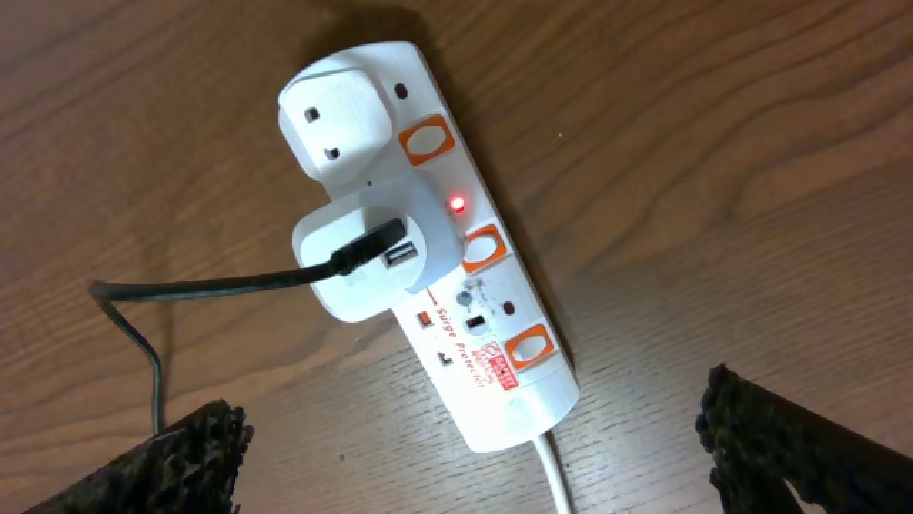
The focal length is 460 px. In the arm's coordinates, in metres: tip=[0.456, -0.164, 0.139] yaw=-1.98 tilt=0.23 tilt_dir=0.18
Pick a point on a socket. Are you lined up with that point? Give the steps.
Socket: pixel (491, 321)
Spot straight below the gripper: (488, 267)
Error right in the picture ≈ 0.002 m
Error up in the picture ≈ -0.027 m
Picture right, in the arm's axes = (cos(yaw), sin(yaw)) = (cos(-1.98), sin(-1.98)) = (-0.398, -0.917)
Picture up, in the arm's axes = (-sin(yaw), cos(yaw)) = (0.917, -0.398)
Move = error right × picture right + error up × picture up = 0.002 × (-0.398, -0.917) + (-0.027) × (0.917, -0.398) = (-0.026, 0.009) m
Target = tip + move = (0.456, -0.164) + (-0.026, 0.009) = (0.430, -0.155) m
Length of the move = √((-0.026)² + 0.009²) = 0.028 m
Lined up (within 0.02 m)? 0.028 ≥ 0.02, so no
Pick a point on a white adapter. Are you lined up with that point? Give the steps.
White adapter: pixel (347, 293)
Spot straight below the gripper: (488, 267)
Error right in the picture ≈ -0.056 m
Error up in the picture ≈ -0.005 m
Picture right, in the arm's axes = (cos(yaw), sin(yaw)) = (cos(-1.98), sin(-1.98)) = (-0.398, -0.917)
Picture up, in the arm's axes = (-sin(yaw), cos(yaw)) = (0.917, -0.398)
Move = error right × picture right + error up × picture up = -0.056 × (-0.398, -0.917) + (-0.005) × (0.917, -0.398) = (0.018, 0.053) m
Target = tip + move = (0.456, -0.164) + (0.018, 0.053) = (0.474, -0.111) m
Length of the move = √(0.018² + 0.053²) = 0.056 m
Lined up (within 0.02 m)? 0.056 ≥ 0.02, so no
